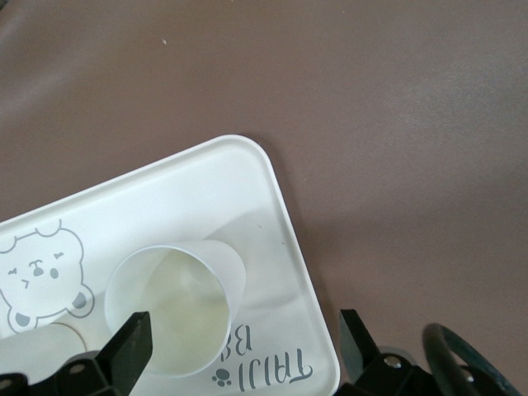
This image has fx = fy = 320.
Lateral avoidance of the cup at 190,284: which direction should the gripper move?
Right.

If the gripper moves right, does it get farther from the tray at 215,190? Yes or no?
Yes.

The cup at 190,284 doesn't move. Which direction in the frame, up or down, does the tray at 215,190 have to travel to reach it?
Down.

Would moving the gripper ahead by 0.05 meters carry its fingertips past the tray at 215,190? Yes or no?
No.

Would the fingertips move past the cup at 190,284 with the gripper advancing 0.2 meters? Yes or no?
Yes.

